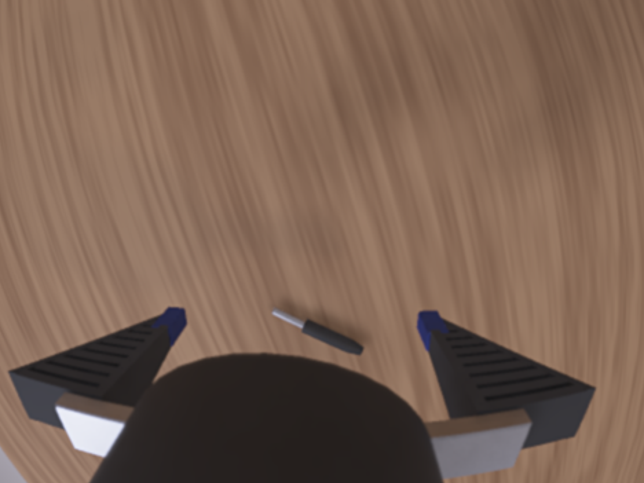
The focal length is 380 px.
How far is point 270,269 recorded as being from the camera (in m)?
0.193

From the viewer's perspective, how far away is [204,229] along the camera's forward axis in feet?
0.622

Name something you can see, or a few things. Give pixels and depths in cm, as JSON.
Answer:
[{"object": "plug", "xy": [322, 333], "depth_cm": 19.2}]

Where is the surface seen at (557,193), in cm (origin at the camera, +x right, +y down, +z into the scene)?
(12.3, -2.3, 17.2)

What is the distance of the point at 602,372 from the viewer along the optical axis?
199 mm

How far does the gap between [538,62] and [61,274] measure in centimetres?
30.3

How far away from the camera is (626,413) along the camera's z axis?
208 mm

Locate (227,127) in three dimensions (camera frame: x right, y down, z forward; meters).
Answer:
(-0.046, -0.055, 0.175)

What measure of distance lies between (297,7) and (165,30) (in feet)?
0.229

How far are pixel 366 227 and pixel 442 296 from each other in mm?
55

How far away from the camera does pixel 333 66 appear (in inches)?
6.47

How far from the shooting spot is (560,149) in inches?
6.53

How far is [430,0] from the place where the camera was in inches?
5.98

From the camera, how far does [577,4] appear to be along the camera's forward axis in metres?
0.143
